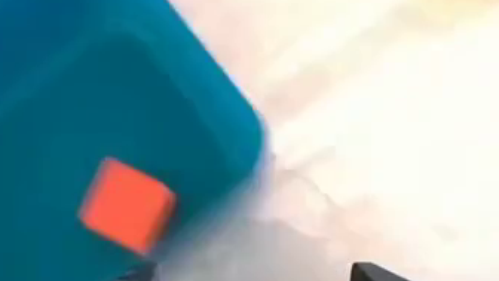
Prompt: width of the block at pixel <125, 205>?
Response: Approximately 3.8 centimetres.

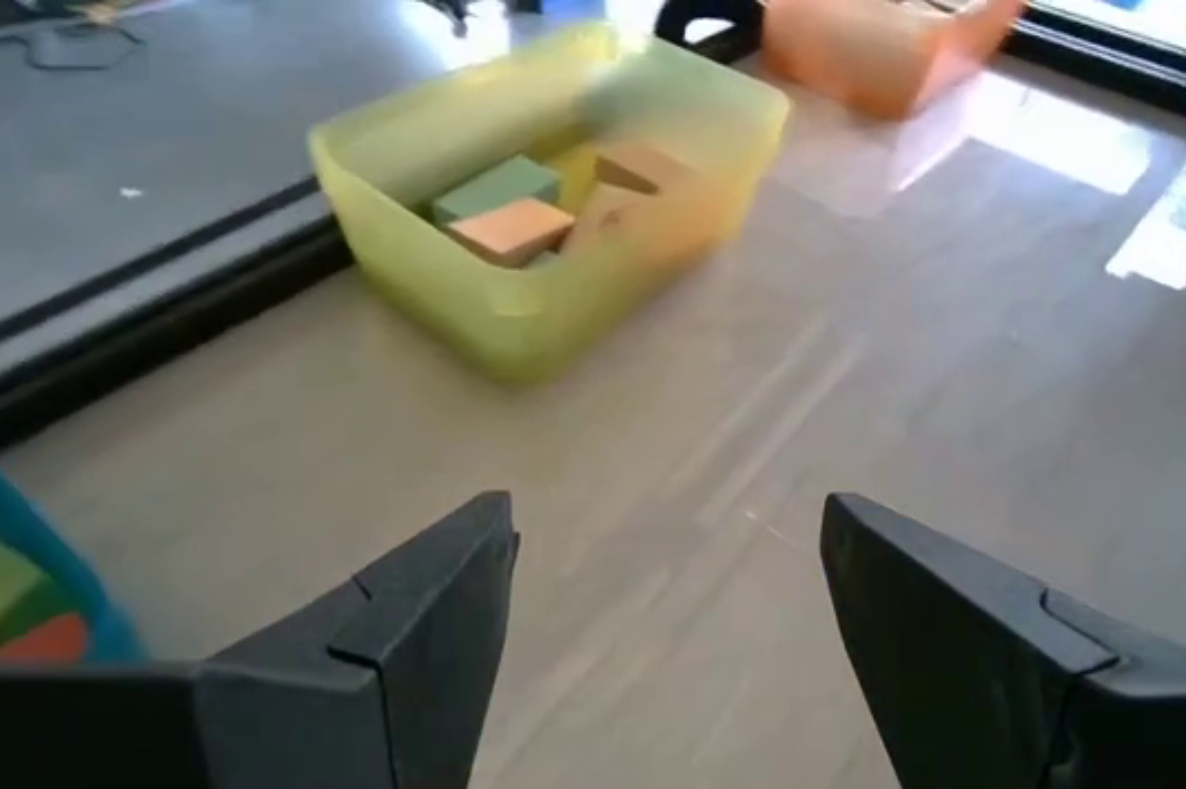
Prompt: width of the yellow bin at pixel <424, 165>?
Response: Approximately 20.3 centimetres.

